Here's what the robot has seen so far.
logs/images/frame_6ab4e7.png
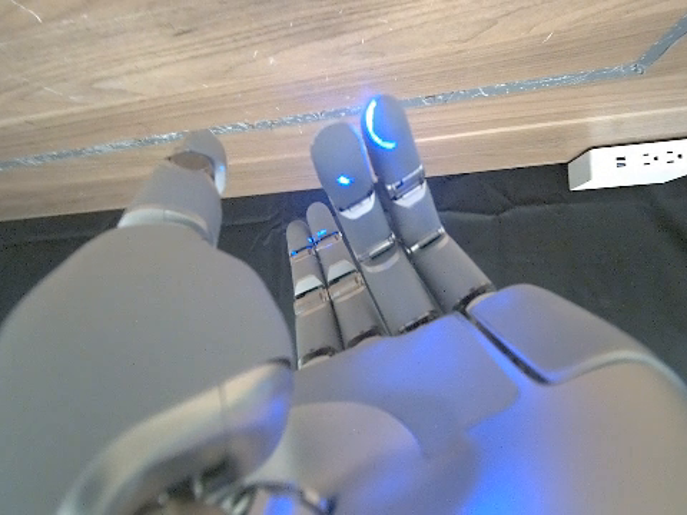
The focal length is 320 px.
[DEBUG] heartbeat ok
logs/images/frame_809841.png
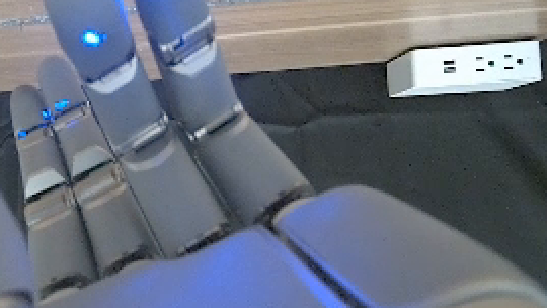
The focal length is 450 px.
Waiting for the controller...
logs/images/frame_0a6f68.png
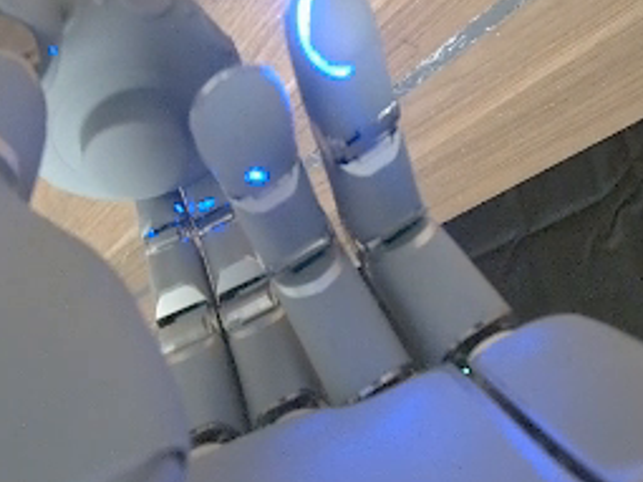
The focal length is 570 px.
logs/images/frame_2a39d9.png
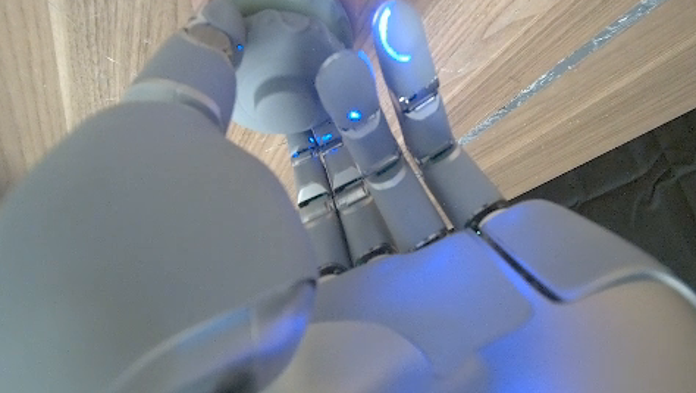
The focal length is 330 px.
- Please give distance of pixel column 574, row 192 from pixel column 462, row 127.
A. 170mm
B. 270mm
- B
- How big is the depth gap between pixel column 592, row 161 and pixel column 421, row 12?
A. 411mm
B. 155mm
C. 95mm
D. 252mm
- D
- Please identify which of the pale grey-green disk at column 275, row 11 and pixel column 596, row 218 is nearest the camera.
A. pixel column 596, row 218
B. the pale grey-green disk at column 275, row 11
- B
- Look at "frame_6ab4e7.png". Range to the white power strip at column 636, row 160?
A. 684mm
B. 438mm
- B
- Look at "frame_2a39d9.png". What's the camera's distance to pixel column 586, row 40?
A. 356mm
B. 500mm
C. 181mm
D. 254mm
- D
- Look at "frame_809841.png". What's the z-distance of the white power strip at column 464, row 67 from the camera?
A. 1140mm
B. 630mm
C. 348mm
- B
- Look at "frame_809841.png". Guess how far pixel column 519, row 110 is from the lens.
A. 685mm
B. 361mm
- A
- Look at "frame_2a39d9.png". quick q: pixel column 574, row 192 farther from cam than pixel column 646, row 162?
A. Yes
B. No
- A
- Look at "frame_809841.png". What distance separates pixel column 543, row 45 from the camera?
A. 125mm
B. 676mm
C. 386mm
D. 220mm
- B
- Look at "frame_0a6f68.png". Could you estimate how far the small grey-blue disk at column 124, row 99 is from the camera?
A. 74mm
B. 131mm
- B
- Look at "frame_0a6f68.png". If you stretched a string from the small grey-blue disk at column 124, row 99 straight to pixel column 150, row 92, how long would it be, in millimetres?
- 6mm
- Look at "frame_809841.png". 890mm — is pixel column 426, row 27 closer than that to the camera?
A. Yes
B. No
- A
